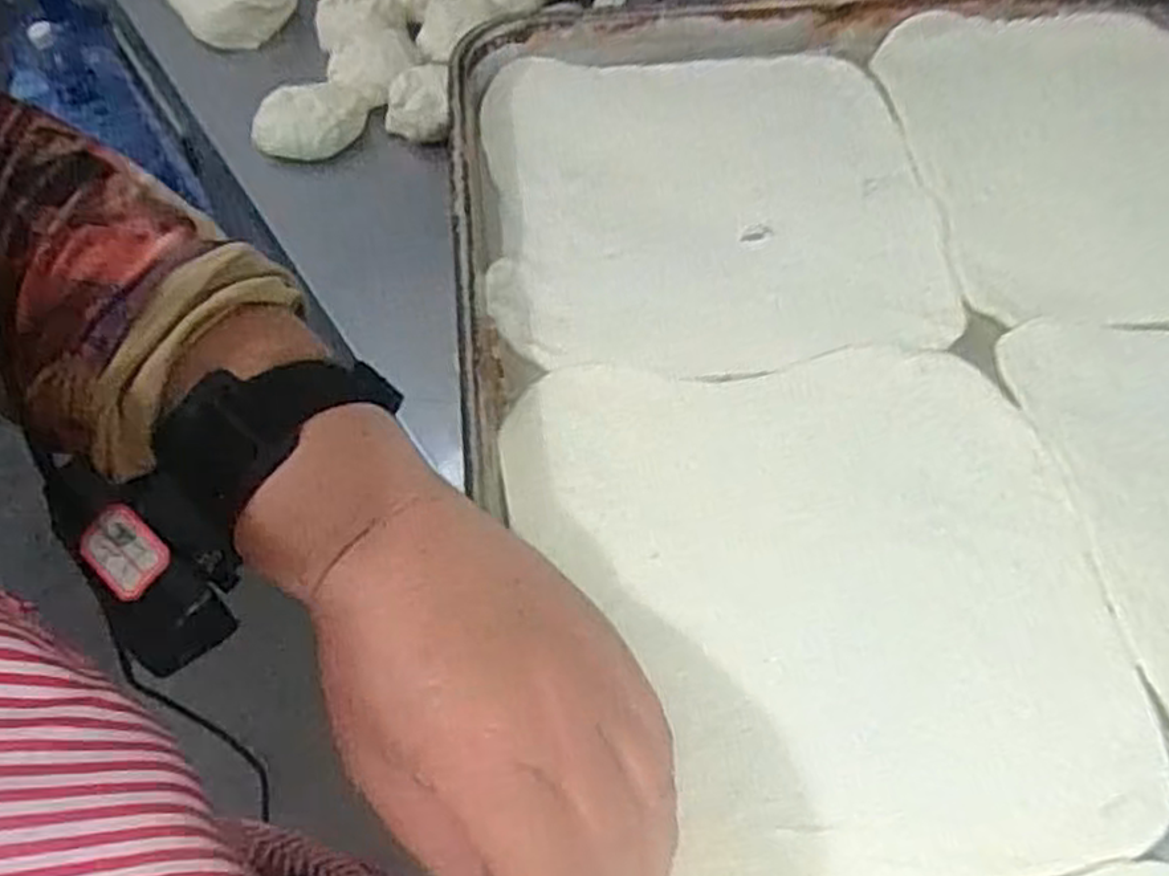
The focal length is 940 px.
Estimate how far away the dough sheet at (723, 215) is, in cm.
42.0
